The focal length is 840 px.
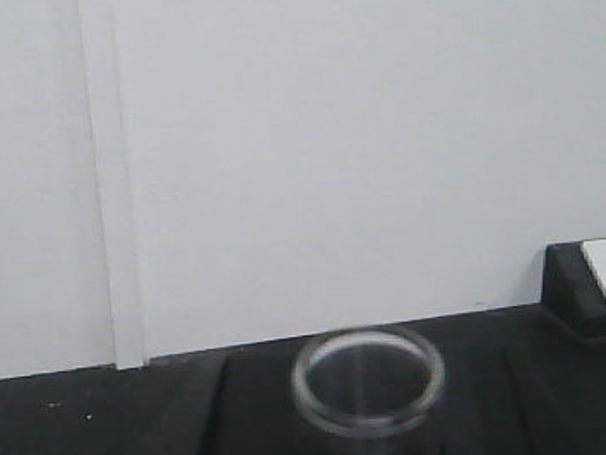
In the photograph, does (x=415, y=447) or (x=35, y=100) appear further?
(x=35, y=100)

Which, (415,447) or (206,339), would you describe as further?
(206,339)

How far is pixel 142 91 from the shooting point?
0.739 metres

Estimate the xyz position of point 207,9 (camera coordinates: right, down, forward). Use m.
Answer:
(-0.081, -0.187, 0.727)

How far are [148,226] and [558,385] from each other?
1.308 feet

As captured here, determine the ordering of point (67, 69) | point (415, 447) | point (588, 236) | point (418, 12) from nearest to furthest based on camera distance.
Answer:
point (415, 447), point (67, 69), point (418, 12), point (588, 236)

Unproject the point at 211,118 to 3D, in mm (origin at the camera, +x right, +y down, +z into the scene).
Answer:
(-81, -97, 760)

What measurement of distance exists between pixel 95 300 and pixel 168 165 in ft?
0.470

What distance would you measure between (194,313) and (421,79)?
1.024 feet

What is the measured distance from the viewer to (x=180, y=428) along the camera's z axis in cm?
10.2

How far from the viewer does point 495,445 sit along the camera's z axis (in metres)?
0.094

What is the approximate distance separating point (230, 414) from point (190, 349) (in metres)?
0.742

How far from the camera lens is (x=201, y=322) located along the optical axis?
2.712ft

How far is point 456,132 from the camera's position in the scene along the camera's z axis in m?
0.820

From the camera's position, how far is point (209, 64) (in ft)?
2.439

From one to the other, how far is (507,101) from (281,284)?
0.287 m

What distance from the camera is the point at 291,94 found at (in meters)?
0.770

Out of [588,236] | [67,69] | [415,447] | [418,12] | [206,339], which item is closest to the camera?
[415,447]

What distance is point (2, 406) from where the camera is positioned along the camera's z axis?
0.757 metres

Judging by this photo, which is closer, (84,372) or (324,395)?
(324,395)

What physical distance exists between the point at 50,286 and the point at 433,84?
1.307ft

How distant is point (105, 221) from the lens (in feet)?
2.516

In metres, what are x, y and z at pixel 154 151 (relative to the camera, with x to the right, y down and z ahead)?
(-0.130, -0.068, 0.759)
